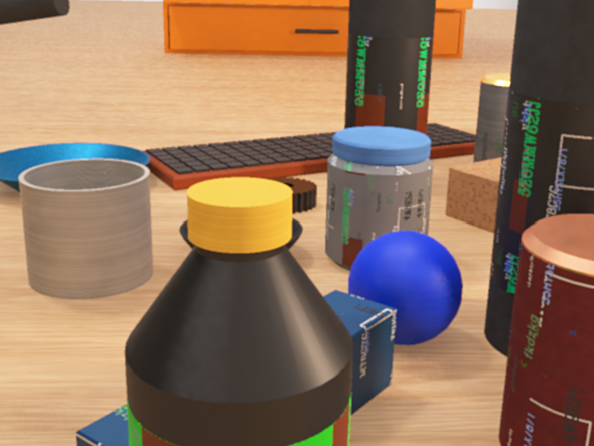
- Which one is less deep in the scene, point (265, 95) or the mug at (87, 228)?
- The mug at (87, 228)
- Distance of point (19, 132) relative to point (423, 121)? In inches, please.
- 21.8 in
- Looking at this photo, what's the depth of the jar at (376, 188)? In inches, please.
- 21.1 in
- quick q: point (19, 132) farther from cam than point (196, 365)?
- Yep
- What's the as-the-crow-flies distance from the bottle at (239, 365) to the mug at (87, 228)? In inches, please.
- 12.7 in
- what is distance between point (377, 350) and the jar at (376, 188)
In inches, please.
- 6.7 in
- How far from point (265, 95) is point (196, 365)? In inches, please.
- 46.3 in
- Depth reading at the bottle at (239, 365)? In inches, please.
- 7.9 in
